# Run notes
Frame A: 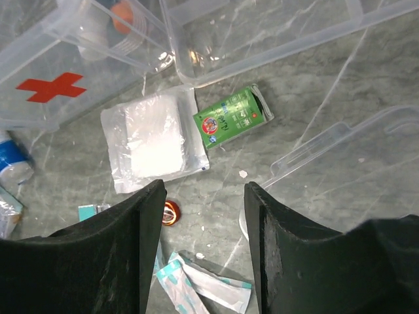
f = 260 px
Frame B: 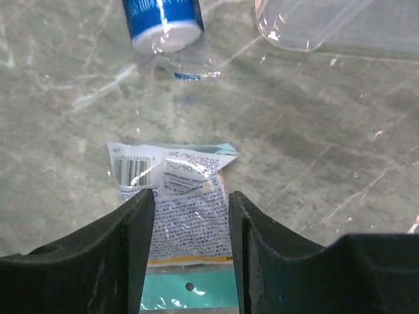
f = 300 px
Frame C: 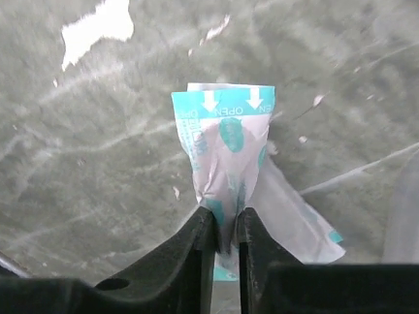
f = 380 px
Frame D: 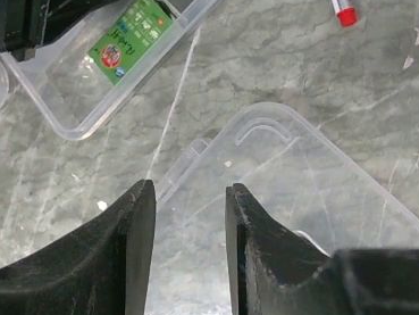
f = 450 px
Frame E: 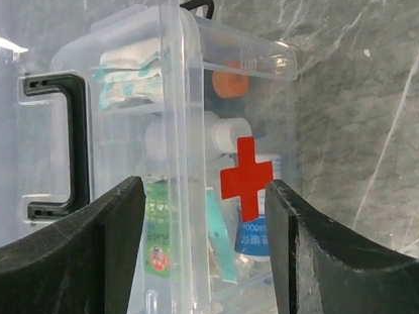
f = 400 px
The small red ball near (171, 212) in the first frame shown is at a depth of 25.9 cm.
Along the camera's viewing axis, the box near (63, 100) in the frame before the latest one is 32.5 cm out.
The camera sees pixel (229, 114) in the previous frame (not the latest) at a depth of 27.9 cm.
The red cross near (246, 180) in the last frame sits 26.8 cm from the camera.
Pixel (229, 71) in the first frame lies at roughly 23.7 cm from the camera.
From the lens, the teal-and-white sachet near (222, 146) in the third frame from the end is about 12.0 cm away.
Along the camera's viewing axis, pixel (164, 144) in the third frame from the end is 16.7 cm out.
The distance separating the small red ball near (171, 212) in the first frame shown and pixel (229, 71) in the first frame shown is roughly 14.8 cm.
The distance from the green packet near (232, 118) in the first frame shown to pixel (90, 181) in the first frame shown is 19.1 cm.
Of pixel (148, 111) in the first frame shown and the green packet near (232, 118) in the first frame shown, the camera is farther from pixel (148, 111) in the first frame shown.
